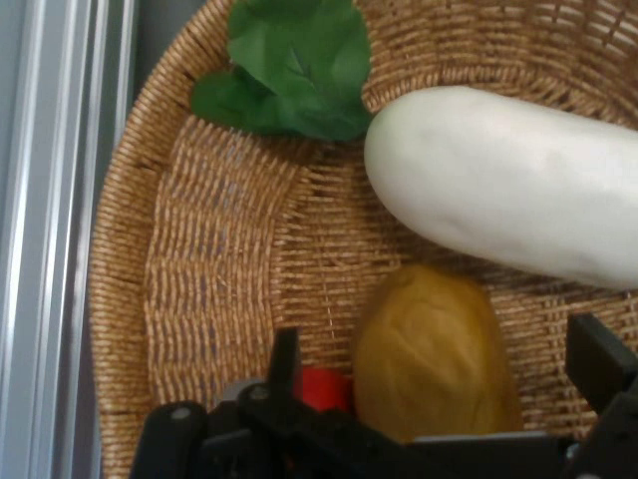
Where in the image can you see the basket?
209,258

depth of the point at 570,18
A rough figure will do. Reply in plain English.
24 cm, roughly.

